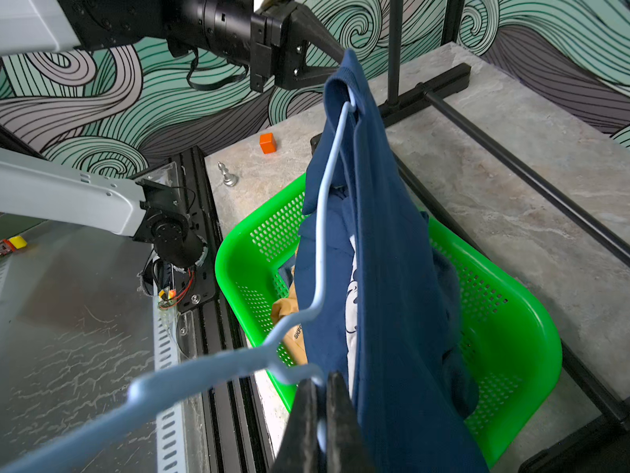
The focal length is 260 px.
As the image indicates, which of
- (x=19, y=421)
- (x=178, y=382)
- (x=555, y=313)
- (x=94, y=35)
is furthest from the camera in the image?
(x=19, y=421)

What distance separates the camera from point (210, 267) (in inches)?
18.95

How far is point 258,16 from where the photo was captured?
0.242 meters

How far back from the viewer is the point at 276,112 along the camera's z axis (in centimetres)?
68.3

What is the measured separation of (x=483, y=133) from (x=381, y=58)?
0.332 meters

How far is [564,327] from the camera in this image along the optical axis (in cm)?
34.9

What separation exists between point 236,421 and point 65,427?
0.267 metres

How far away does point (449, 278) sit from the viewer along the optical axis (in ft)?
1.032

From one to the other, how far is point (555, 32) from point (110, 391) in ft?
3.206

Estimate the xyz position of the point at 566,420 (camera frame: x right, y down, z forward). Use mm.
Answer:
(290, 198, 301)

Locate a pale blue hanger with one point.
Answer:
[188, 375]

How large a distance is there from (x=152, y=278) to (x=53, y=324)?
193mm

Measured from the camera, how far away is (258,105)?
2.150 feet

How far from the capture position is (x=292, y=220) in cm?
44.1

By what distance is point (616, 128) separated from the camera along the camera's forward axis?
46.5cm

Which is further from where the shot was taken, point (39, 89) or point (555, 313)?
point (39, 89)

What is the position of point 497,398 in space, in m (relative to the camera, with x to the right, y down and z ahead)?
(0.195, 0.161, 0.282)

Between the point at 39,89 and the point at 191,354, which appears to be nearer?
the point at 191,354
